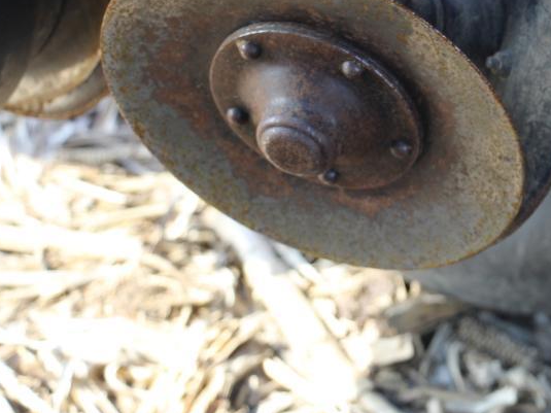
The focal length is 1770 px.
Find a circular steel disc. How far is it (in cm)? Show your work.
Location: (283, 204)
Edges: (112, 4), (514, 216)
Span in the image = sqrt((514 - 112)**2 + (216 - 4)**2) = 454 px
Physical span ~ 21.5 cm
Distance = focal length * physical span / span in the image = 1770 * 21.5 / 454 = 83.8 cm
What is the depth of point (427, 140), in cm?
83.6
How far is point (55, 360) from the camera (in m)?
1.14
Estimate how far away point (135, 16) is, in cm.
83.1
